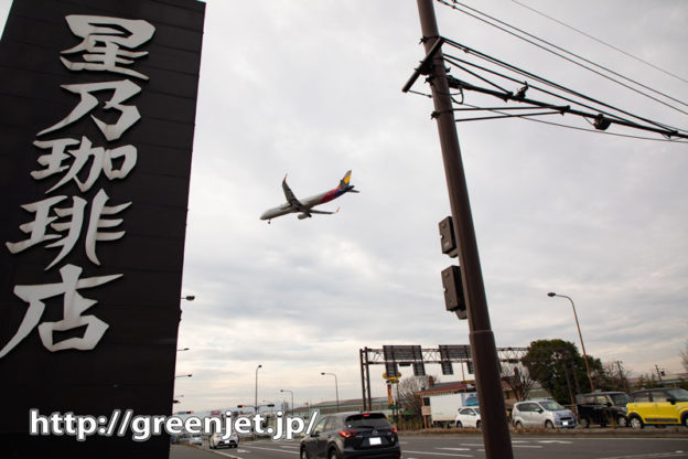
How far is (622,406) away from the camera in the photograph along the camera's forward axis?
20844mm

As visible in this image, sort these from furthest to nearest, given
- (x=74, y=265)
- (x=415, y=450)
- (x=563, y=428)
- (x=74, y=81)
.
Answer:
(x=563, y=428) > (x=415, y=450) > (x=74, y=81) > (x=74, y=265)

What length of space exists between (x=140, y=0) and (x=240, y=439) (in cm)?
5548

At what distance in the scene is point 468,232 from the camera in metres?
4.83

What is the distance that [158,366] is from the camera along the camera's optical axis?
9.11 meters

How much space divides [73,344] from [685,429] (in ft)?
68.1

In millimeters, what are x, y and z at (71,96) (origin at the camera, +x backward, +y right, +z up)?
(-10664, -7158, 3485)

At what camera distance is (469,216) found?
493cm

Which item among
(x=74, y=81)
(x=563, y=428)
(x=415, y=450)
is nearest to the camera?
(x=74, y=81)

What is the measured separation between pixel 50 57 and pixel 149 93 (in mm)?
2538

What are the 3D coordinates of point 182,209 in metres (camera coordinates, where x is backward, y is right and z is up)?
(-10.66, -4.23, 0.53)

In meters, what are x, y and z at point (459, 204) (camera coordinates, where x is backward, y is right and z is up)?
(-5.02, 1.42, 0.31)

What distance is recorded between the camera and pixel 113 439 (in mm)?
8242

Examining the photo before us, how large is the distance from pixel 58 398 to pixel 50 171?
518cm

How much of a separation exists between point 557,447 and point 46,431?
15055 mm

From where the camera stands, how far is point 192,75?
12281 millimetres

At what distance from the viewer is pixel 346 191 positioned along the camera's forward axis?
119ft

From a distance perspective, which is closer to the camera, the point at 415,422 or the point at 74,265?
the point at 74,265

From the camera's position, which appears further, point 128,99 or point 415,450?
point 415,450

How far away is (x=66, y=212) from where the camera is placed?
374 inches

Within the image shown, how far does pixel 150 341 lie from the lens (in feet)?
30.2

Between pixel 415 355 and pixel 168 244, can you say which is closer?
pixel 168 244

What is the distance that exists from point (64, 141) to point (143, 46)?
3.87 metres
